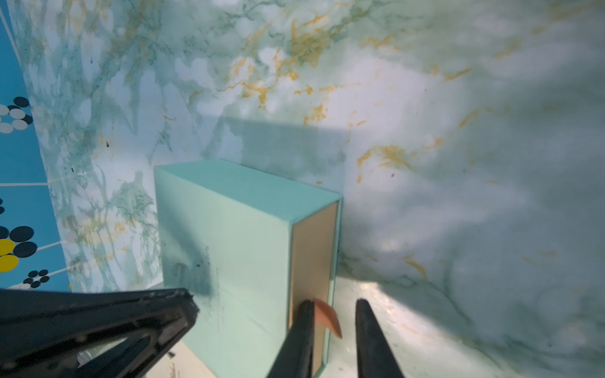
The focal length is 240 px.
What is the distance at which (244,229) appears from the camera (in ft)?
0.307

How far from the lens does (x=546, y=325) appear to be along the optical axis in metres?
0.069

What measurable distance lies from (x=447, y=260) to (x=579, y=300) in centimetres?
3.6

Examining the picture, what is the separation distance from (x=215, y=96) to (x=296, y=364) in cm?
13.7

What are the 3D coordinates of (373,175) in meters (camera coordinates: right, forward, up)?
(0.030, 0.095, 0.006)

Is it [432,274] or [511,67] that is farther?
[432,274]

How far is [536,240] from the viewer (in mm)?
67

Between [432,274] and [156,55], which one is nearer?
[432,274]

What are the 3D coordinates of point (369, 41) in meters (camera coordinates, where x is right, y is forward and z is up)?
(0.026, 0.087, 0.053)

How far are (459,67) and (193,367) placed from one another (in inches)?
7.31

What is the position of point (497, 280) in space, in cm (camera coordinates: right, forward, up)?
(6.6, 7.5, -2.9)

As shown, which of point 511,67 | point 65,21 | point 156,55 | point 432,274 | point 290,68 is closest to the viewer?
point 511,67

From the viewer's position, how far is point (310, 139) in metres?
0.111

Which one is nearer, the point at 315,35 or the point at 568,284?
the point at 568,284

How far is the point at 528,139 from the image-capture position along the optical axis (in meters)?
0.064

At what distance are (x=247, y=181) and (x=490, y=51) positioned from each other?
0.103 metres

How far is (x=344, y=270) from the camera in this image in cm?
11.2

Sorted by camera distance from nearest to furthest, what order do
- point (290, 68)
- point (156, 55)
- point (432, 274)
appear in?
1. point (432, 274)
2. point (290, 68)
3. point (156, 55)

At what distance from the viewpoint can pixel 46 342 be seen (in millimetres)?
90

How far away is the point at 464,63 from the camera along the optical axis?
2.76 inches

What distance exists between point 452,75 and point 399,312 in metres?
0.088

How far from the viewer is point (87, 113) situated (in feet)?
0.948

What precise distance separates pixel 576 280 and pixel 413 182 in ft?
0.174
